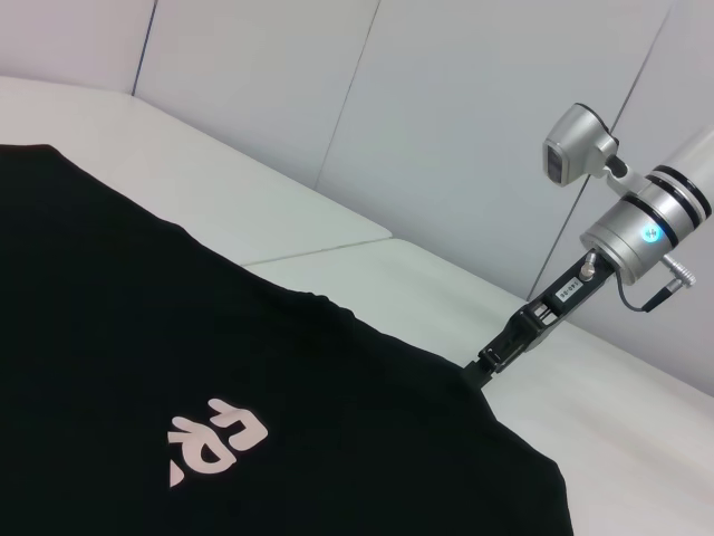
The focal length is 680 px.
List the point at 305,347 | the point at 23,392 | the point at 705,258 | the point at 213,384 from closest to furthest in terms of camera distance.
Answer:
1. the point at 23,392
2. the point at 213,384
3. the point at 305,347
4. the point at 705,258

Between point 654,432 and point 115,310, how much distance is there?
1.674ft

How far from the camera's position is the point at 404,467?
0.45m

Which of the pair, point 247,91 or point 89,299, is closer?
point 89,299

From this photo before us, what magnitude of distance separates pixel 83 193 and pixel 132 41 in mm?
563

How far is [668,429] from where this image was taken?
0.69 metres

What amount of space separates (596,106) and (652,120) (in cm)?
6.8

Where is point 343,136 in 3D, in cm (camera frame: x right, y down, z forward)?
(-1.0, -20.6, 103.1)

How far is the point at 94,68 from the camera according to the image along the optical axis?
1.12m

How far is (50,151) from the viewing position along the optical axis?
0.76 metres

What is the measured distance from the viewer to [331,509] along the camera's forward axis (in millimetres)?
387

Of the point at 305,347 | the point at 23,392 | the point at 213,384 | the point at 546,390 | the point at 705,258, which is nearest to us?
the point at 23,392

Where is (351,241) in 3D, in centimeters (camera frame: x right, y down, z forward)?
(0.3, -4.0, 88.7)

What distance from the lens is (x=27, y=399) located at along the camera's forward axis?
0.38 m

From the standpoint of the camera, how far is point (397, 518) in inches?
15.74

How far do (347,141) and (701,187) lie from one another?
59.7cm

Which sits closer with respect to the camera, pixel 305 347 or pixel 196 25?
pixel 305 347

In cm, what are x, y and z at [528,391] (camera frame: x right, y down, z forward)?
(16.9, 11.3, 64.6)

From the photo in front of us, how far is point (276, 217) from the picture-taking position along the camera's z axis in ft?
2.83

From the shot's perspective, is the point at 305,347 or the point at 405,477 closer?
the point at 405,477

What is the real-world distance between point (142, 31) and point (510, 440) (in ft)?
3.10

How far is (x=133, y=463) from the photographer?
1.194ft

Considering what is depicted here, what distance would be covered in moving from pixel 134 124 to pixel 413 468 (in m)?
0.77
